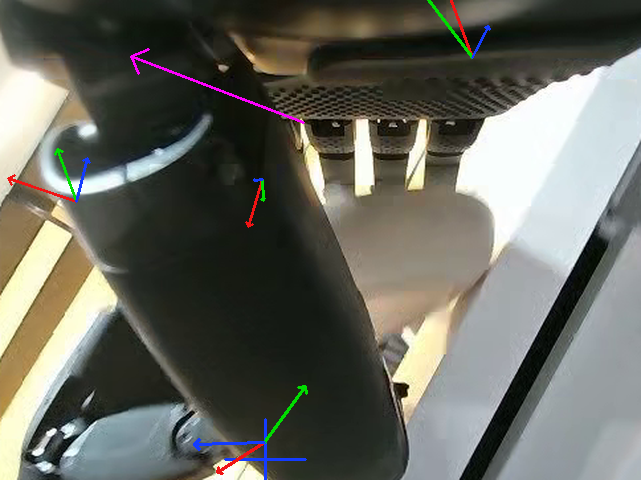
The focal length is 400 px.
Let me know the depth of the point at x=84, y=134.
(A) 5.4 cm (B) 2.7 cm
(A) 5.4 cm
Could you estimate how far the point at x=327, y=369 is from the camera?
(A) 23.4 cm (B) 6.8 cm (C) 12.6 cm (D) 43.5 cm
(B) 6.8 cm
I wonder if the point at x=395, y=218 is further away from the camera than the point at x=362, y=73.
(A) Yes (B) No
(A) Yes
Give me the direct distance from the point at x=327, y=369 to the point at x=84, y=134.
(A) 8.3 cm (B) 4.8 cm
(B) 4.8 cm
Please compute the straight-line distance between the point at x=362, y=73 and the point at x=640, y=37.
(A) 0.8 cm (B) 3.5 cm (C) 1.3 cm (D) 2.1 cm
(B) 3.5 cm
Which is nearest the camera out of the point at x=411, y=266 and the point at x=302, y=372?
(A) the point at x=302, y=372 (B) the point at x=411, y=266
(A) the point at x=302, y=372
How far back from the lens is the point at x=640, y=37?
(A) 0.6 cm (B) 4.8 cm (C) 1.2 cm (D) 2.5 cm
(B) 4.8 cm
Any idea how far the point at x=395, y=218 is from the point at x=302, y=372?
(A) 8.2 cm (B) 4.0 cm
(A) 8.2 cm
